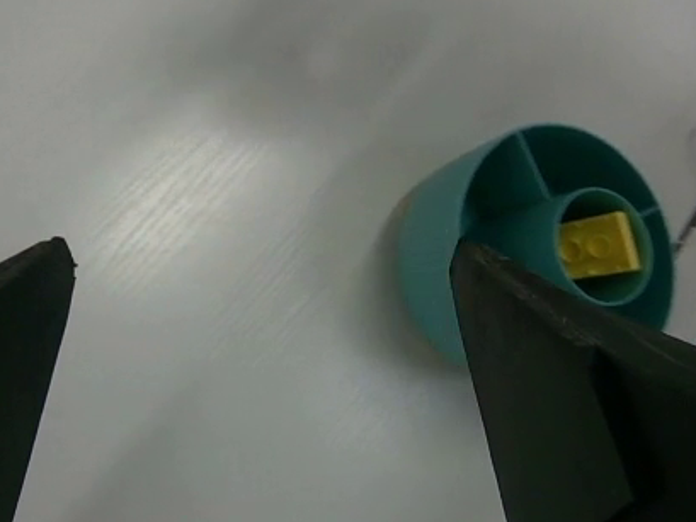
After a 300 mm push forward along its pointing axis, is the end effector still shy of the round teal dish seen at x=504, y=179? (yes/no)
no
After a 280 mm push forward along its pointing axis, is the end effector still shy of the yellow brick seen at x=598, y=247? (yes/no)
no
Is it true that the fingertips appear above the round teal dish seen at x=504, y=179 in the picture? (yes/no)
No.
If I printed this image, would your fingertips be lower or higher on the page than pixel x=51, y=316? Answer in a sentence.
The fingertips are higher in the image.
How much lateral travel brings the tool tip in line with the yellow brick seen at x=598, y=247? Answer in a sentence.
The left/right displacement of the yellow brick seen at x=598, y=247 relative to the tool tip is 178 mm to the right.
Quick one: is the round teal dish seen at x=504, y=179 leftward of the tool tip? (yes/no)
no
